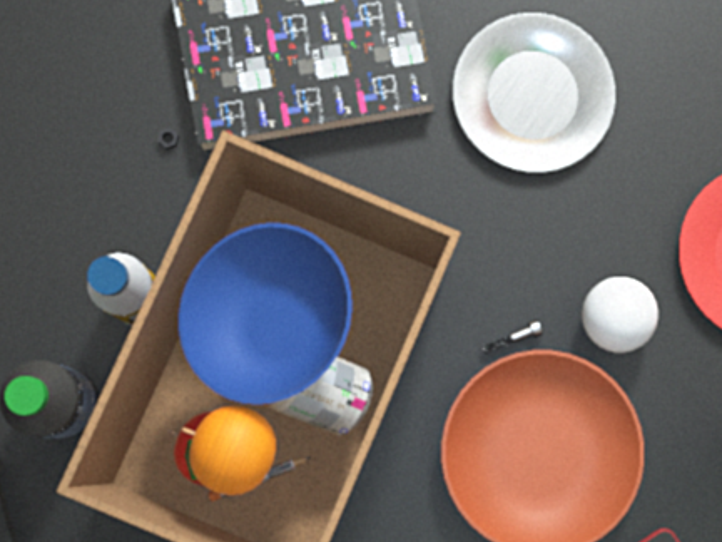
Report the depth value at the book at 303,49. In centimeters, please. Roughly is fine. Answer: approximately 111 centimeters
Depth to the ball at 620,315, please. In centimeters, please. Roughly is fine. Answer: approximately 103 centimeters
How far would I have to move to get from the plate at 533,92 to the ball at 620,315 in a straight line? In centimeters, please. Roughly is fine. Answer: approximately 23 centimeters
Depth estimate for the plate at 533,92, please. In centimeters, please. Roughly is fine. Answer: approximately 113 centimeters
